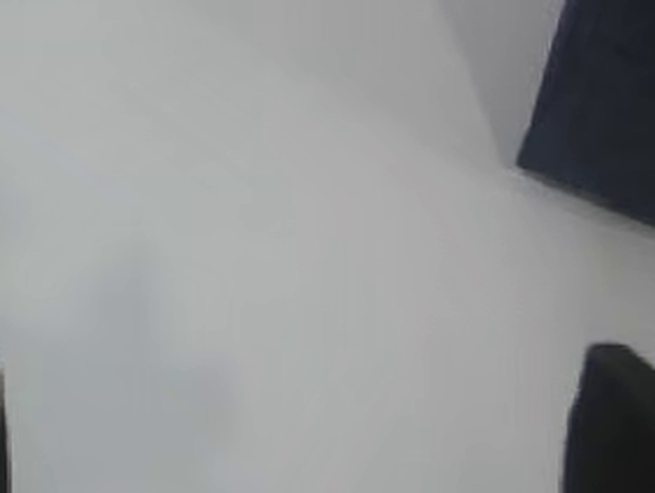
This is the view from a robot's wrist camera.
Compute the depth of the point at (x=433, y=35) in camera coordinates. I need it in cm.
approx. 49.8 centimeters
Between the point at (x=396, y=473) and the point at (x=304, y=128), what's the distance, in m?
approx. 0.149 meters
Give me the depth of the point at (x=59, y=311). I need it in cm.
approx. 41.7 centimeters
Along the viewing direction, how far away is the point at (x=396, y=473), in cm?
approx. 38.9 centimeters
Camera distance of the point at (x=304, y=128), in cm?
approx. 46.7 centimeters
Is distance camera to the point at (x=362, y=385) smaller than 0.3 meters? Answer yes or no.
no
